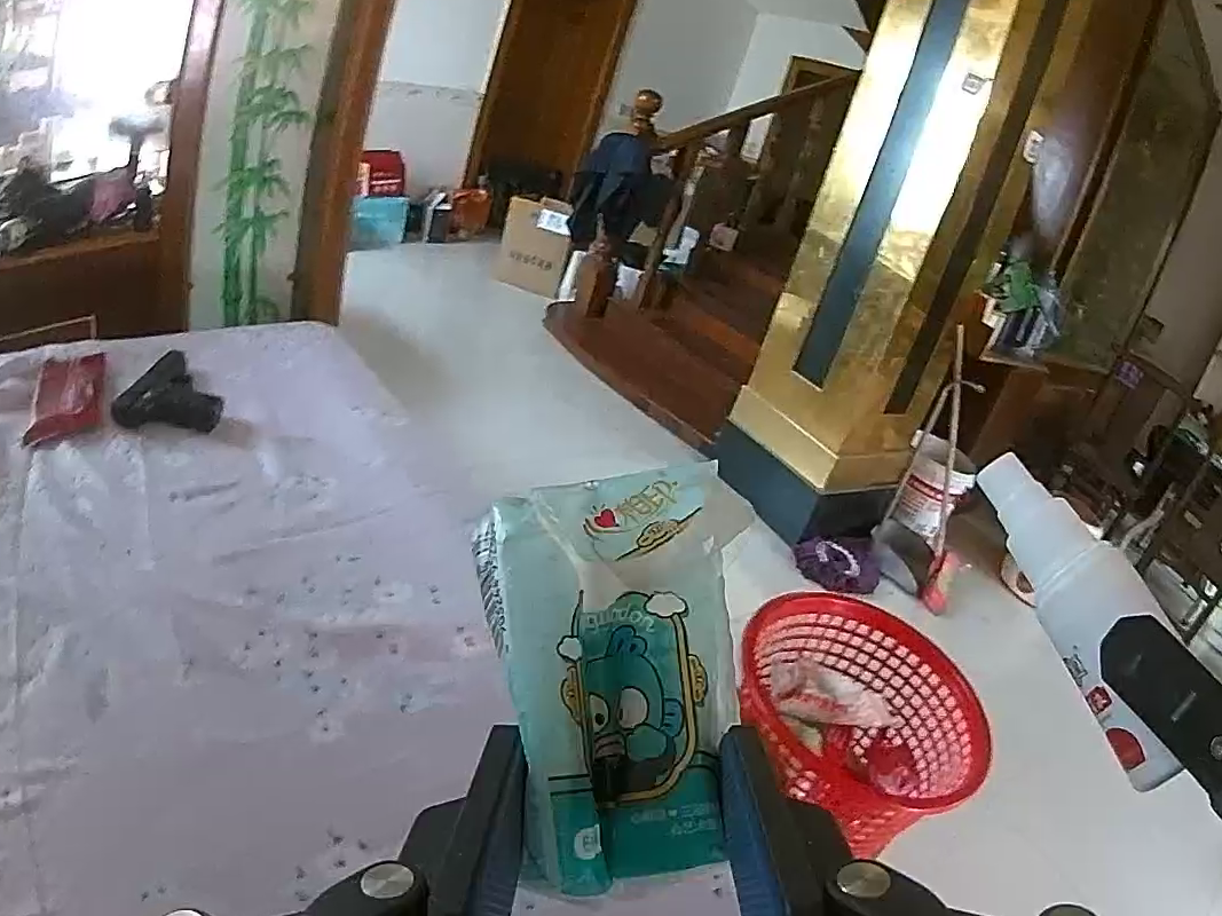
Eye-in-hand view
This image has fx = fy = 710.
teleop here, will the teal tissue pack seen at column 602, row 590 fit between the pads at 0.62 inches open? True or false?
False
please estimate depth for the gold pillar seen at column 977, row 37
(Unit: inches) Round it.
51 inches
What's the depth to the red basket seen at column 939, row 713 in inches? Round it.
20 inches
